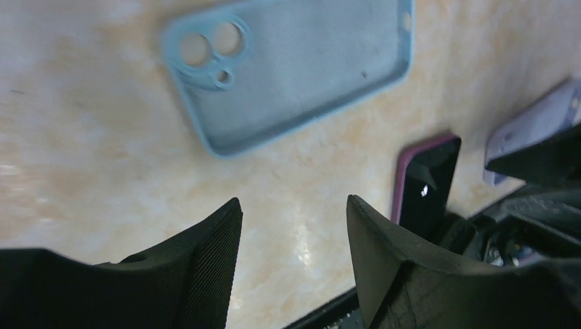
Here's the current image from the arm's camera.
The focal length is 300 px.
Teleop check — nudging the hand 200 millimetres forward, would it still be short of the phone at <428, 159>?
no
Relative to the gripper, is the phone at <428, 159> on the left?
no
